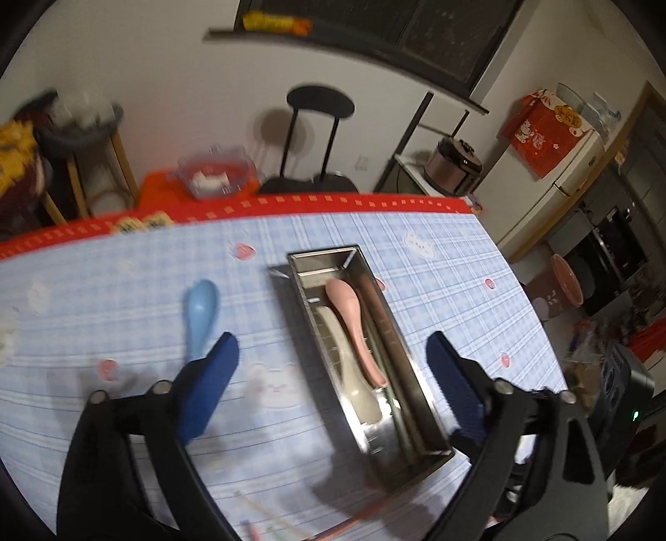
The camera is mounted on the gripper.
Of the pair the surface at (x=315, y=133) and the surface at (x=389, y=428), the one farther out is the surface at (x=315, y=133).
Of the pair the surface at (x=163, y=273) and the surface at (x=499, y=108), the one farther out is the surface at (x=499, y=108).
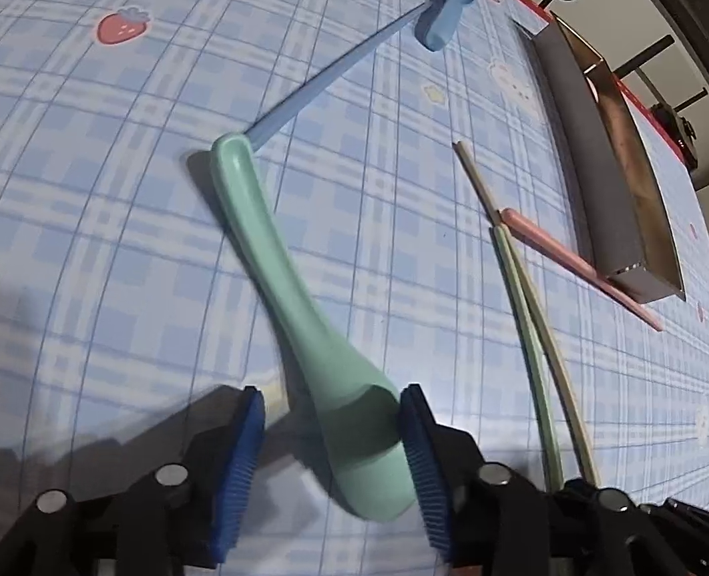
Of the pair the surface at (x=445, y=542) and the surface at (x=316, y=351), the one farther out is the surface at (x=316, y=351).
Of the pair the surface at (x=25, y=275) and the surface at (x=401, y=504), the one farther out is the surface at (x=401, y=504).
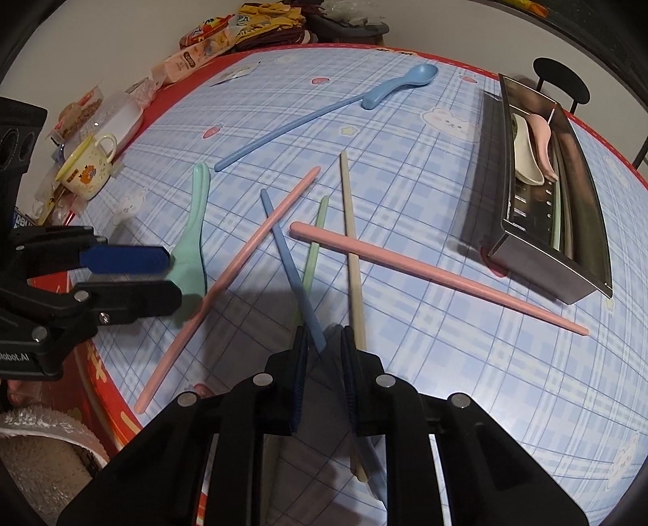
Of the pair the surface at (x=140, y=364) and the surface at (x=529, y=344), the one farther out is the surface at (x=140, y=364).
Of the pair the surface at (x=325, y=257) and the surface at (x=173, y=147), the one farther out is the surface at (x=173, y=147).
